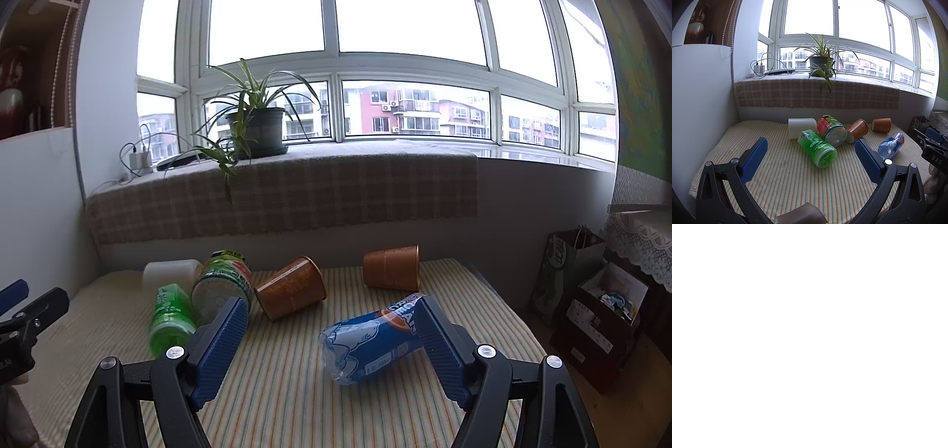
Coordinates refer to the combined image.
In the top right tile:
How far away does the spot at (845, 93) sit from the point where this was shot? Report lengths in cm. 46.3cm
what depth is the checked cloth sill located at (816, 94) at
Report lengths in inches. 18.3in
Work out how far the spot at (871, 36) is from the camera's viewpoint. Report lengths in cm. 97.4cm
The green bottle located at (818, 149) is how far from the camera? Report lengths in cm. 24.3cm
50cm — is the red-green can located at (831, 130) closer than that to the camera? Yep
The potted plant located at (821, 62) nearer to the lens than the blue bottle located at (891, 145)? Nope
